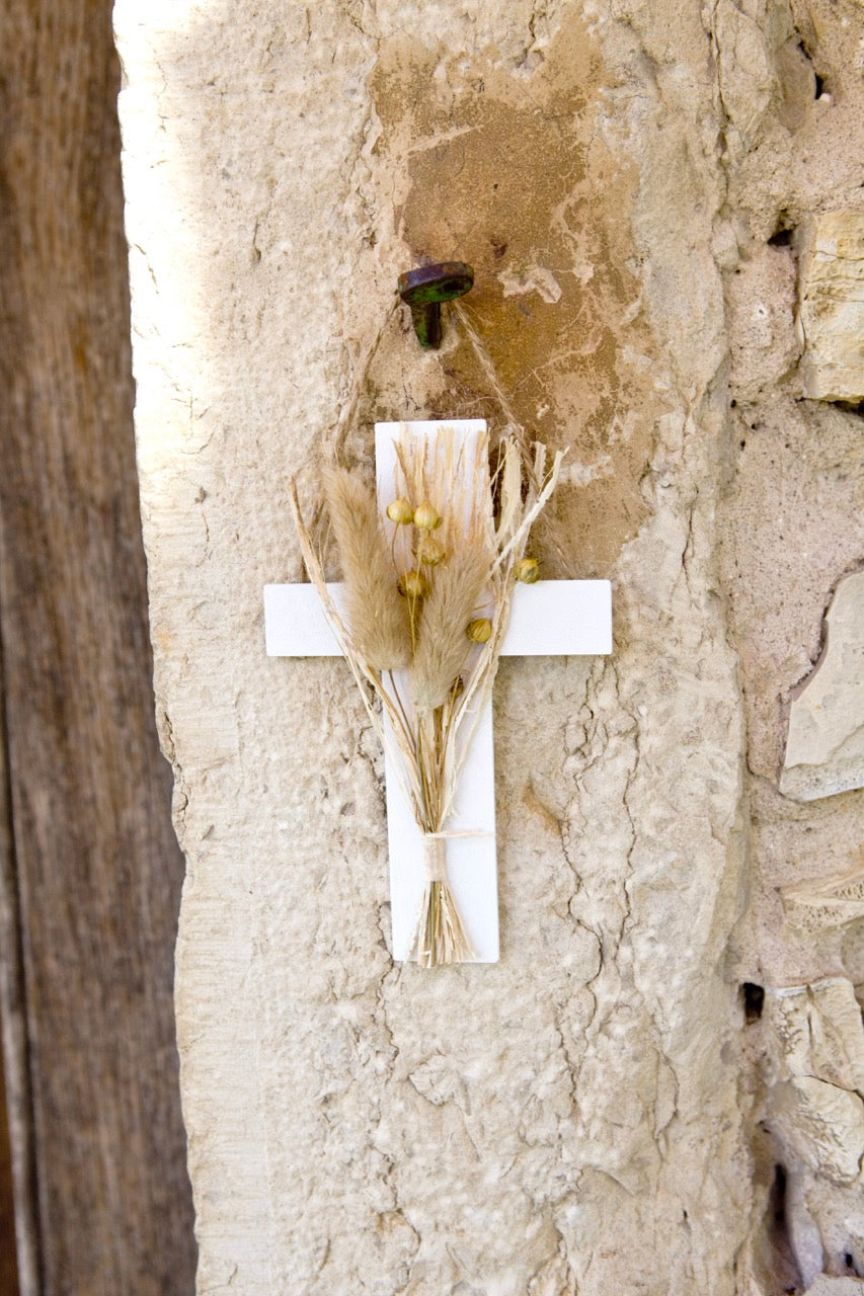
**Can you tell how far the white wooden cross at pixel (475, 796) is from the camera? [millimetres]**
The white wooden cross at pixel (475, 796) sits about 377 millimetres away.

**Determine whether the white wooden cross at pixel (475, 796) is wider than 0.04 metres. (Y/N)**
Y

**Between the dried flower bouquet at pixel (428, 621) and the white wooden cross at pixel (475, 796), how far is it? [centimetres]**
The distance is about 5.8 centimetres.

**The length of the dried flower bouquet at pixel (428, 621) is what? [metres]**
I make the dried flower bouquet at pixel (428, 621) about 0.161 metres.

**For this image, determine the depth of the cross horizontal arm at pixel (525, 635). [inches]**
Maybe 14.6 inches.

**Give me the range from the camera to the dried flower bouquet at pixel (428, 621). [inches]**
Approximately 14.1 inches.

